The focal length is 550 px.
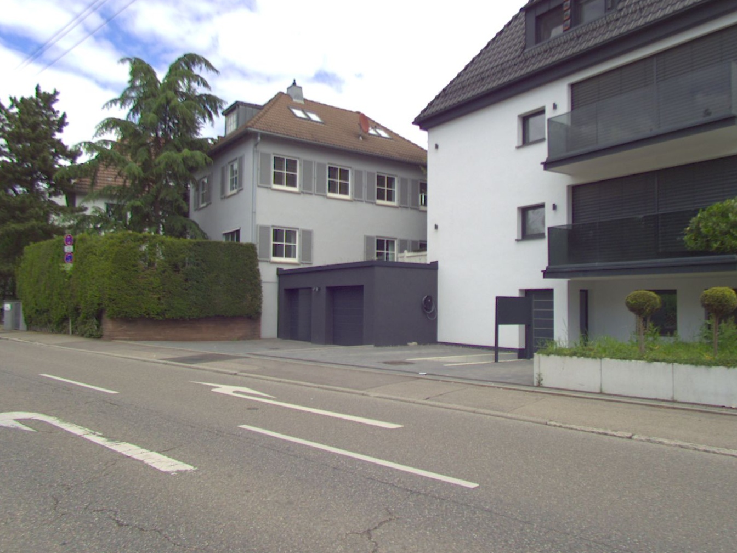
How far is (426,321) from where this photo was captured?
17882mm

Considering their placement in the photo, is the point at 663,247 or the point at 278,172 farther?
the point at 278,172

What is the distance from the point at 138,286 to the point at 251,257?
14.4ft

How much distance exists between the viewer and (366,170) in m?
25.2

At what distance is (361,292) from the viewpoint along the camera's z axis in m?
18.1

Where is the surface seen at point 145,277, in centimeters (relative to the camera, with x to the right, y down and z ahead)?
(-768, 3, 1873)

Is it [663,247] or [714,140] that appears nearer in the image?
[714,140]

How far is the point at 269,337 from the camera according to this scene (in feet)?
72.4

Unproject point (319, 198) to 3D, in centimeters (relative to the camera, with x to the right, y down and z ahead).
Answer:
(-213, -326, 2370)

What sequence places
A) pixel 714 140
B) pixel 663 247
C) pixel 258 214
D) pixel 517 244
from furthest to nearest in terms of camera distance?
pixel 258 214 → pixel 517 244 → pixel 663 247 → pixel 714 140

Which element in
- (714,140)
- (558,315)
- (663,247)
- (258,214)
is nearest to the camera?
(714,140)

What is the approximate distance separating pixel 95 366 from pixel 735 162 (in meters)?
13.9

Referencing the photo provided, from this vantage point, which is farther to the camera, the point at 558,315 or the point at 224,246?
the point at 224,246

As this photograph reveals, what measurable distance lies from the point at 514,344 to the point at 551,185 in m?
4.38

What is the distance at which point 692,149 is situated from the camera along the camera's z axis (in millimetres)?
11883

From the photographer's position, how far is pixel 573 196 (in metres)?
14.5

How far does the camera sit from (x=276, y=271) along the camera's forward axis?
73.2 ft

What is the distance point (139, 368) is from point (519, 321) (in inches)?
340

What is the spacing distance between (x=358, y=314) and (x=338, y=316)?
51.8 inches

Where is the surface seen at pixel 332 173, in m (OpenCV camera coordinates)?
(-1.78, -4.91, 26.81)

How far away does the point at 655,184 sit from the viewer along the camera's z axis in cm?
1278

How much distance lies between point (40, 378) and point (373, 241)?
56.5 feet

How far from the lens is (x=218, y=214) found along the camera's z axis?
24849 millimetres
